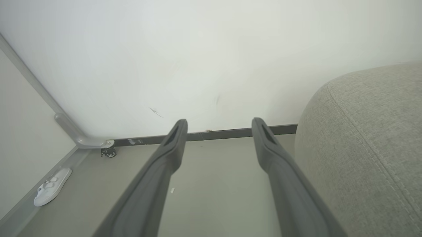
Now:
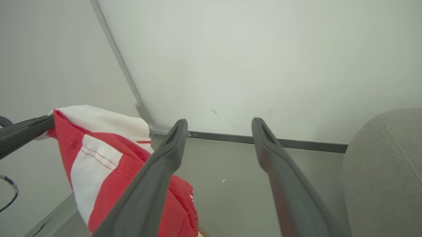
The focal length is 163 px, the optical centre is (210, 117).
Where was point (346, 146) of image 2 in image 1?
[295, 125]
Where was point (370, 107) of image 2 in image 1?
[314, 80]
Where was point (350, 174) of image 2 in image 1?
[302, 160]
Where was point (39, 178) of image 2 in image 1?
out of view
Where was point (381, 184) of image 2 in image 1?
[339, 174]
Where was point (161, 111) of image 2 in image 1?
[90, 119]
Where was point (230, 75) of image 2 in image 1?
[159, 63]
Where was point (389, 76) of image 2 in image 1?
[328, 42]
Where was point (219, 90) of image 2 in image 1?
[152, 83]
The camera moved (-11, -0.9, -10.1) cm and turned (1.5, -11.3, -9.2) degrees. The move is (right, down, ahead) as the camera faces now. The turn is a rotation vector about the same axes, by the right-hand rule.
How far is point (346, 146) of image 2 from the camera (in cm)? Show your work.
In image 1: (295, 125)
Lens distortion: small
Without the rotation = (295, 125) rotated by (-1.5, 11.3, 9.2) degrees = (338, 149)
Parallax in x = 338 - 346 = -8 px, too small to triangulate
Depth by eye ~ 63.5 cm
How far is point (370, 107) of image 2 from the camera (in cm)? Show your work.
In image 1: (314, 80)
Lens distortion: too large to triangulate
Depth by eye ~ 52.5 cm
